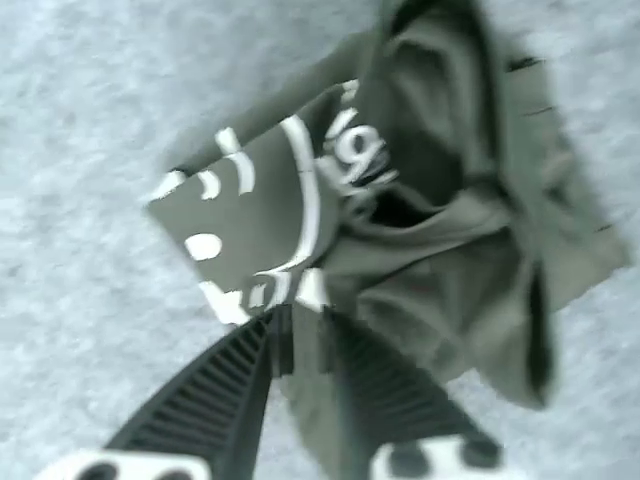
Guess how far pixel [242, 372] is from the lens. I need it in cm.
Close to 10.3 cm.
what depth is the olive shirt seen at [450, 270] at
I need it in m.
The olive shirt seen at [450, 270] sits about 0.157 m away.
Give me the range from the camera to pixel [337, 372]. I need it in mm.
Depth: 104 mm.
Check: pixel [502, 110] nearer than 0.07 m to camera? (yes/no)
No
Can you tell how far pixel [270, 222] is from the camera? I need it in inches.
Pixel [270, 222] sits about 5.9 in away.
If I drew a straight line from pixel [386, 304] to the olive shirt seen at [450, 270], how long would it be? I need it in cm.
approx 2.6 cm
